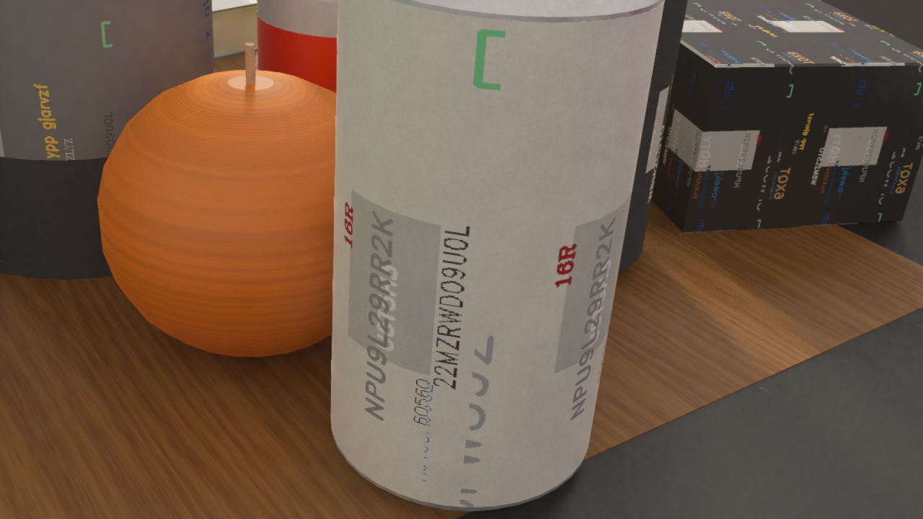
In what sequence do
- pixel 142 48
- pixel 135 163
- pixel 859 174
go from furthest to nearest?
pixel 859 174, pixel 142 48, pixel 135 163

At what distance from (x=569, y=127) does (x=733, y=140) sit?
188 millimetres

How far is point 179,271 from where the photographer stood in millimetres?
246

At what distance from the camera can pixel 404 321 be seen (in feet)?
0.697

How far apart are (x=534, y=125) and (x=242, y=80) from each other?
106 millimetres

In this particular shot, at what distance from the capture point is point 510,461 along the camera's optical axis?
8.96 inches

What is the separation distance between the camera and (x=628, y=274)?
0.345 metres

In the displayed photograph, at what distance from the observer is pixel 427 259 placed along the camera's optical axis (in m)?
0.203

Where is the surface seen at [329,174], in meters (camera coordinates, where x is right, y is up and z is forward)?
(-0.033, 0.021, 0.251)

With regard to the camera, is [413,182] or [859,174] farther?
[859,174]

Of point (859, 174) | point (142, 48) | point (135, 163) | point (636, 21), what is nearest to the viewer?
point (636, 21)

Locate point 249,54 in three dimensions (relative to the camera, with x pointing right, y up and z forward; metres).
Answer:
(-0.054, 0.052, 0.259)

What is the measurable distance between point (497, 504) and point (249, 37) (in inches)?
14.02

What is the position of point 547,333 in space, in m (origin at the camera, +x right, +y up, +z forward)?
(0.018, -0.015, 0.214)

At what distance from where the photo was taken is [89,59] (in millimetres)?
286

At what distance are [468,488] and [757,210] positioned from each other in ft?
0.649

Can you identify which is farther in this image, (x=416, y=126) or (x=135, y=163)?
(x=135, y=163)

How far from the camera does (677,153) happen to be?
37.6cm

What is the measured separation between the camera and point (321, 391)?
27.4 centimetres

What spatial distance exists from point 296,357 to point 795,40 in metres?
0.223

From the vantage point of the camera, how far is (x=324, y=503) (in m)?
0.237

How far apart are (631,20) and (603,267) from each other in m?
0.054
